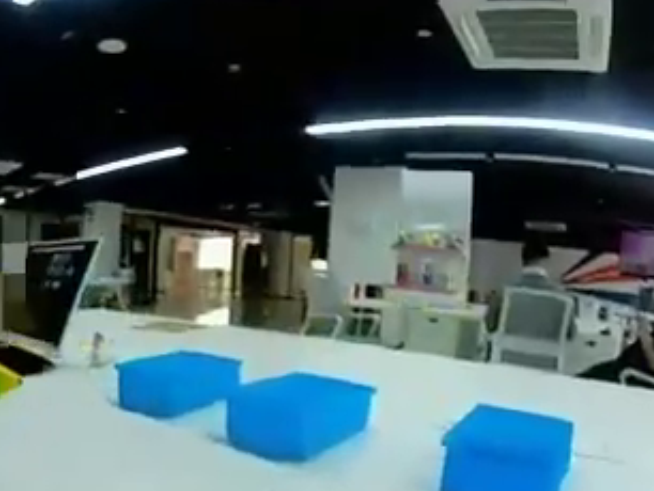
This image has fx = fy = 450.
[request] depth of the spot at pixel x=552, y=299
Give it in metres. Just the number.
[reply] 2.509
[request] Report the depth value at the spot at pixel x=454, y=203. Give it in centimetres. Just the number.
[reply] 437.2
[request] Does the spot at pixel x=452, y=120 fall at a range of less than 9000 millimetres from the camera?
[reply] Yes.
